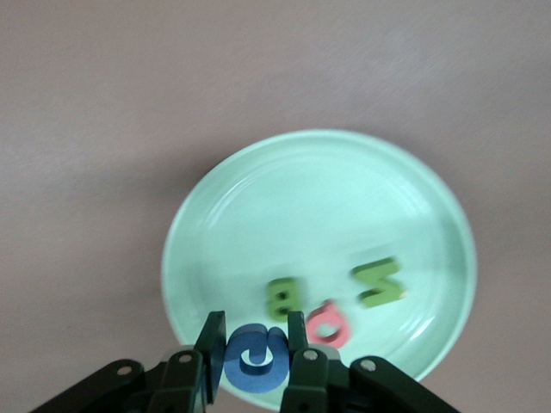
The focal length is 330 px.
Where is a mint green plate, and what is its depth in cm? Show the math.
Position in the image: (306, 206)
Opposite edges: (173, 222), (475, 269)
Size in the image = √((475 − 173)² + (269 − 222)²) = 306 px
Physical size ≈ 18.9 cm
Distance = focal length × physical size / size in the image = 330 × 18.9 / 306 = 20.4 cm
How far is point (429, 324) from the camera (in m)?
0.229
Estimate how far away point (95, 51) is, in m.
0.212
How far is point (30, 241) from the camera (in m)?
0.246
